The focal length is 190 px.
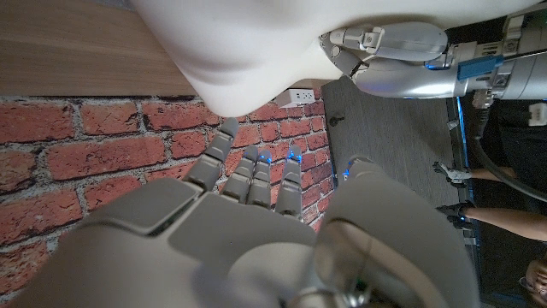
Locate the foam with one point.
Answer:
[248, 50]

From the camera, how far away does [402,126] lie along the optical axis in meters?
1.578

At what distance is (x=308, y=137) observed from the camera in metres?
0.822

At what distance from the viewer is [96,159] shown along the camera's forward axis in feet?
1.187

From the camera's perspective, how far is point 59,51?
0.776 feet

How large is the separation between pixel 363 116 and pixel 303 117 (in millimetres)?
1179

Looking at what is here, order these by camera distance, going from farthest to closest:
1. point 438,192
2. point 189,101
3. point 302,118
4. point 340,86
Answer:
point 340,86 → point 438,192 → point 302,118 → point 189,101

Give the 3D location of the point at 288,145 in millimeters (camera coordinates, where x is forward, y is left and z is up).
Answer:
(736, -43, 56)

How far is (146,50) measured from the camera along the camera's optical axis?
279 millimetres

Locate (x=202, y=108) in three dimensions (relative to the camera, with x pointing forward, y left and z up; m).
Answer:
(0.511, 0.202, 0.130)

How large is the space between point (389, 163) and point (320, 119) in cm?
112.1

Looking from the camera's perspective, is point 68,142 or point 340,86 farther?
point 340,86

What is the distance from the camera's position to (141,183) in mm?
406

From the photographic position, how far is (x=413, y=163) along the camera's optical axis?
61.63 inches

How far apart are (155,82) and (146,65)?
6.7cm

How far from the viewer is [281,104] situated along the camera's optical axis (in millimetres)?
677

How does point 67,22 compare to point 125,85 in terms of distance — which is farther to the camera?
point 125,85

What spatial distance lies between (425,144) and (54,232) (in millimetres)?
1970
